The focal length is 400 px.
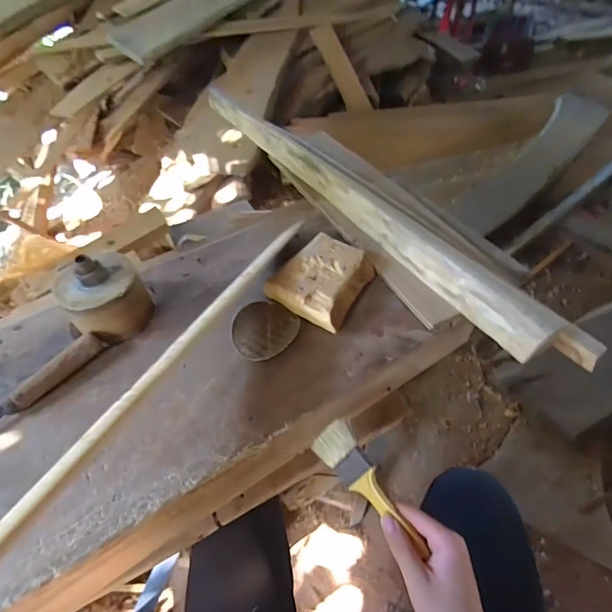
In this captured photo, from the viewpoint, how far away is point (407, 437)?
3.814 feet

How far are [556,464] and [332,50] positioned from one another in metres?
2.221

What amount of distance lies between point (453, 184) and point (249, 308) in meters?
1.555

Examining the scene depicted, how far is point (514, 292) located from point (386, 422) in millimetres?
237

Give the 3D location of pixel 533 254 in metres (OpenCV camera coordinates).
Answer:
(0.910, -0.207, 1.589)

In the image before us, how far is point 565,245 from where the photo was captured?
1580 mm

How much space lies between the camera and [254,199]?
1.931 metres

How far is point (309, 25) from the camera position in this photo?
85.94 inches

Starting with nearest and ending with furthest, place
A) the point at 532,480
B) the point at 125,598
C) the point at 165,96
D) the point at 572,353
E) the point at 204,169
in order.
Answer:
1. the point at 572,353
2. the point at 125,598
3. the point at 532,480
4. the point at 204,169
5. the point at 165,96

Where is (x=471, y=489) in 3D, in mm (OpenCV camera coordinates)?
(249, 276, 597)

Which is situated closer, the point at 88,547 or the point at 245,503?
the point at 88,547

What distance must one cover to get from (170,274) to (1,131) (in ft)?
5.686

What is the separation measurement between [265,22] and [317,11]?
0.292m

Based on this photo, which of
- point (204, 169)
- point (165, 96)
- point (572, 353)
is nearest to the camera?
point (572, 353)

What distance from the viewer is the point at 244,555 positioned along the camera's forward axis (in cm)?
49.4

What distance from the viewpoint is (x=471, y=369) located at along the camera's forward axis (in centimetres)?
130.6

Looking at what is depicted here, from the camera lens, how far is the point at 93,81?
6.033 ft

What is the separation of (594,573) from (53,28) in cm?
274.7

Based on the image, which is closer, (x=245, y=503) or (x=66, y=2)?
(x=245, y=503)

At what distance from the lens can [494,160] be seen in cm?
201.2

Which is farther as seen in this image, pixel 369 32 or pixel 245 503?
pixel 369 32

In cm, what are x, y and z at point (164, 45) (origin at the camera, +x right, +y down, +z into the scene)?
(-72.5, -133.4, 203.1)

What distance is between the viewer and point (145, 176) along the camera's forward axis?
2.077m
